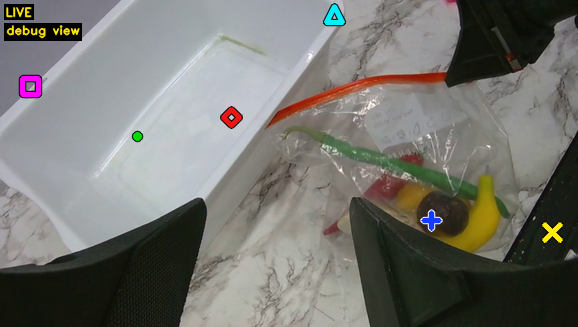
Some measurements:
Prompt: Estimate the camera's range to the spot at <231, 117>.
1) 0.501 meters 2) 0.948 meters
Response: 1

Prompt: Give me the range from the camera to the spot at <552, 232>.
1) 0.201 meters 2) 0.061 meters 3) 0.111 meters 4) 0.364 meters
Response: 4

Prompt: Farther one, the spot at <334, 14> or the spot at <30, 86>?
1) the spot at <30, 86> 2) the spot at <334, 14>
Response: 1

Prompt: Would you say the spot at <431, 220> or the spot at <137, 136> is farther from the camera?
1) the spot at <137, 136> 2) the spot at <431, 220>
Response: 1

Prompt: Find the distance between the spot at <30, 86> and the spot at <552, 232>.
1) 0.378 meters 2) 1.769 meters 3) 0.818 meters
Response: 3

